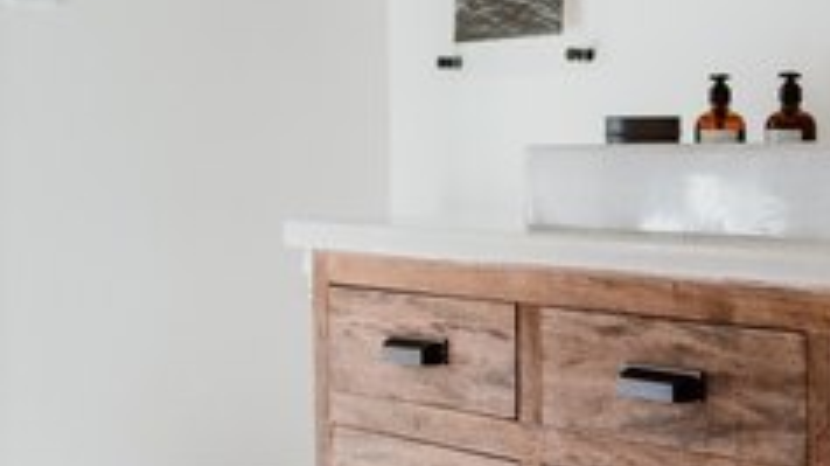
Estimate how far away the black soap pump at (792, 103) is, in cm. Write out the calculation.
Edges: (790, 70), (790, 140)
Actual size ≈ 7.1 cm
Apparent size = 140 - 70 = 70 px
Focal length ≈ 2190 px
Depth = focal length * actual size / apparent size = 2190 * 7.1 / 70 = 222.1 cm
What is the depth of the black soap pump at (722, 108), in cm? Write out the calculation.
Edges: (720, 72), (720, 142)
Actual size ≈ 7.4 cm
Apparent size = 142 - 72 = 70 px
Depth = focal length * actual size / apparent size = 2190 * 7.4 / 70 = 231.5 cm
